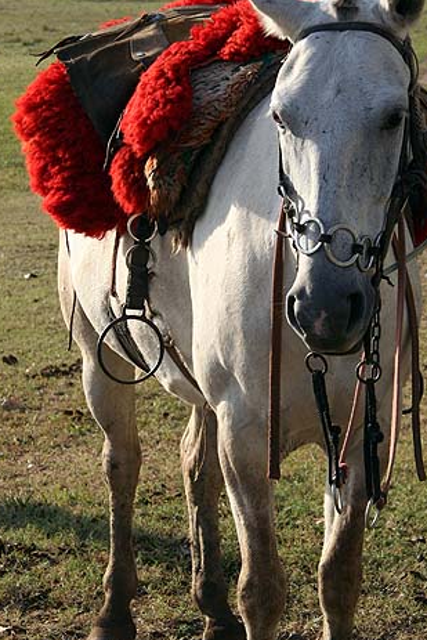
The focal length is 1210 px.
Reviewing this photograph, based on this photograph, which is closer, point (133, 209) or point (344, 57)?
point (344, 57)

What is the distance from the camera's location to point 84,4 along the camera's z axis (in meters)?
48.4

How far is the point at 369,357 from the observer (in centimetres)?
334

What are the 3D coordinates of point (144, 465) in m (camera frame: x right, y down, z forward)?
(-0.36, 0.76, 6.40)

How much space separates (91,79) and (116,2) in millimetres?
47137

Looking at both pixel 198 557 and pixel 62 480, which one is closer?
pixel 198 557

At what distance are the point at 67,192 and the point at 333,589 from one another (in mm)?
1656

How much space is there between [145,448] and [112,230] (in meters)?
2.48

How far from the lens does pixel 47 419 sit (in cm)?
713

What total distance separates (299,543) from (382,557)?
0.38 m

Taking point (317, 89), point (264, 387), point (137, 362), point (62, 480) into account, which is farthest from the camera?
point (62, 480)

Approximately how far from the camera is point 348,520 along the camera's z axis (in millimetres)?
3736

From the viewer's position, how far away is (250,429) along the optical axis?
3.63 metres

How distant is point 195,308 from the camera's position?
3.81m

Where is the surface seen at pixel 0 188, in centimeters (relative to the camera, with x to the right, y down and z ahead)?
(-259, -160, 1470)

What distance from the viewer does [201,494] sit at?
4831 millimetres

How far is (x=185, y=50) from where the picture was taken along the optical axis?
401 centimetres

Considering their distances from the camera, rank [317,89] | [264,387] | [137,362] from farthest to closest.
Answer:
[137,362] → [264,387] → [317,89]

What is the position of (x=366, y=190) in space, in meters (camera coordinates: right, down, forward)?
(0.38, -0.32, 3.01)

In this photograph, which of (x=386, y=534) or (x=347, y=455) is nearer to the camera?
(x=347, y=455)

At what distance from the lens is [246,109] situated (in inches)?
150

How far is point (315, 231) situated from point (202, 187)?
91cm

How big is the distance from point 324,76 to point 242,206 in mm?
650
